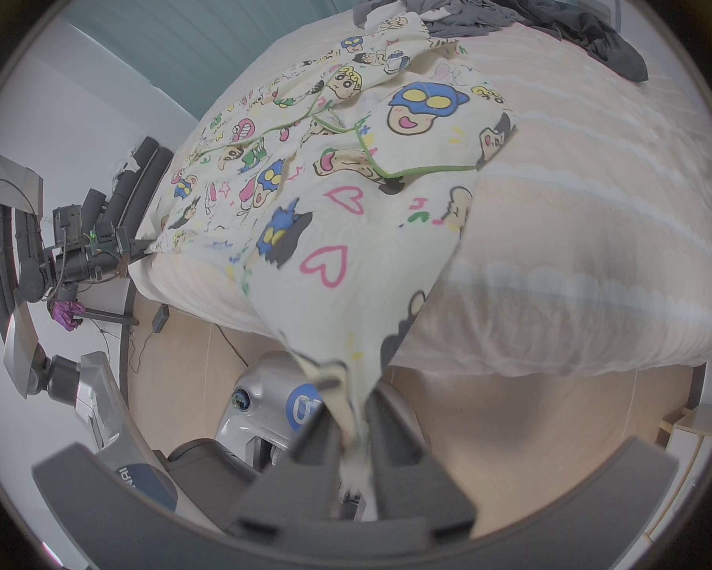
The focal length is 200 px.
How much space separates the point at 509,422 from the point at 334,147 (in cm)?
68.8

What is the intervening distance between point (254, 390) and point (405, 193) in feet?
1.285

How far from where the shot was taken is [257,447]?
0.305 meters

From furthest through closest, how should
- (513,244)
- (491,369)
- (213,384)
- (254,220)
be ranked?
1. (213,384)
2. (254,220)
3. (491,369)
4. (513,244)

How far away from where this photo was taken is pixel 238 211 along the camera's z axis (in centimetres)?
17.6

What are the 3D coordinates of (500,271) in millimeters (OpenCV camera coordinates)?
(82, -8, 100)

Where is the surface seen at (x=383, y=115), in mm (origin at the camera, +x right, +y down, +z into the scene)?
(18, -109, 105)

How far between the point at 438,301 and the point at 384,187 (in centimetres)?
7.5

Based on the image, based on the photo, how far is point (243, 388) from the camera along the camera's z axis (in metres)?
0.327

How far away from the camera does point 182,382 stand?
2.529ft

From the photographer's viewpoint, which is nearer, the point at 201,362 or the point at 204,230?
the point at 204,230

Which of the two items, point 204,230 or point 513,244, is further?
point 204,230

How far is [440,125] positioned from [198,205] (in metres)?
0.288

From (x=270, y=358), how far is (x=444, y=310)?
33.9 cm

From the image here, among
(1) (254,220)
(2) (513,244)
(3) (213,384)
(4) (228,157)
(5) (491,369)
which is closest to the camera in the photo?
(2) (513,244)

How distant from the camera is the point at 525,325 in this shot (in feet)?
0.326

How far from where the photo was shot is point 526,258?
9.4 centimetres

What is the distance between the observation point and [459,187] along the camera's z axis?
4.05 inches

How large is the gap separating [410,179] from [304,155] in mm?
97

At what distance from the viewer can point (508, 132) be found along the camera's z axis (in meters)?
0.102

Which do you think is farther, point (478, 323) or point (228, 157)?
point (228, 157)

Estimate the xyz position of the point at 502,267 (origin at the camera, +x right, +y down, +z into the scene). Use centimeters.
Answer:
(8.4, -1.0, 9.9)

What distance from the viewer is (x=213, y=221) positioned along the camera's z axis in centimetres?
19.2
